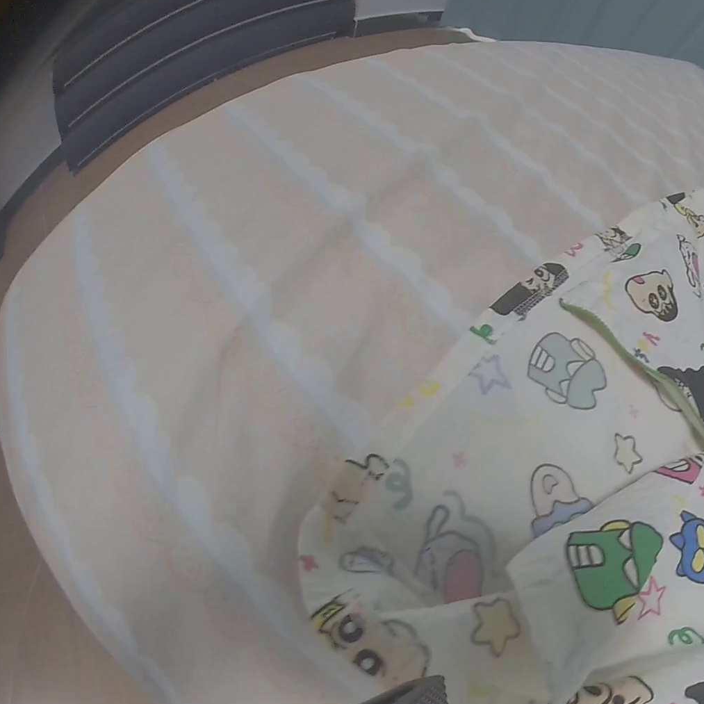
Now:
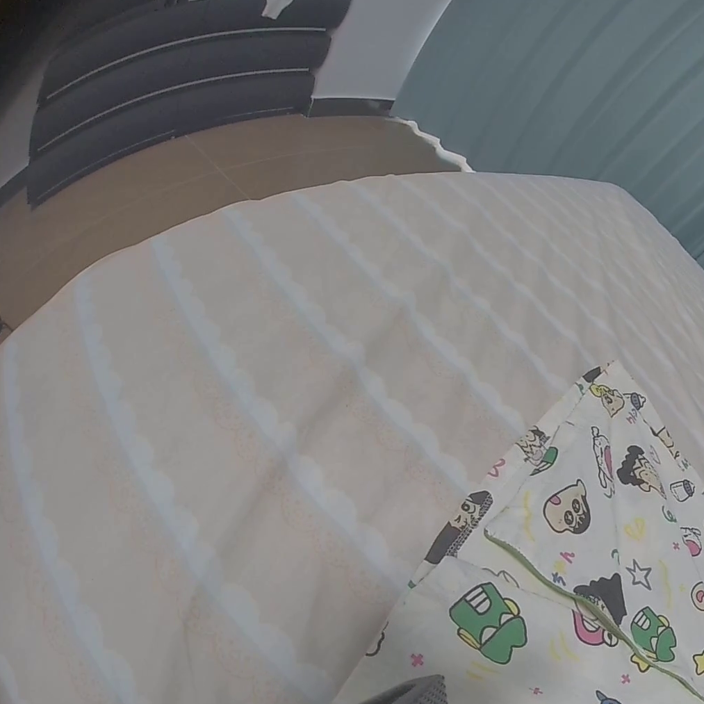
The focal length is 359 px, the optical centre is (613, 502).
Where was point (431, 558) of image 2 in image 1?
[498, 308]
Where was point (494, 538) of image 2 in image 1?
[569, 306]
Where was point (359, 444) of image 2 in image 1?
[429, 215]
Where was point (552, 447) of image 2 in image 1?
[635, 244]
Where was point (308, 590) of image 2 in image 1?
[359, 327]
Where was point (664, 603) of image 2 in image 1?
out of view
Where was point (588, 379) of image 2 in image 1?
[672, 200]
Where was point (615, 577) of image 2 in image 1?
[703, 370]
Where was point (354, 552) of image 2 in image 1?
[414, 298]
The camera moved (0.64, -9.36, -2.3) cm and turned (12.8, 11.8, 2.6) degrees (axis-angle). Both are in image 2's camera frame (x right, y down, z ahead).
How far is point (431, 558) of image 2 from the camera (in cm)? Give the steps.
Match in image 1: (498, 308)
Lens distortion: too large to triangulate
Depth ≈ 20.1 cm
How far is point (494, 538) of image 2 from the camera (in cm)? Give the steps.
Match in image 1: (569, 306)
Lens distortion: too large to triangulate
Depth ≈ 23.1 cm
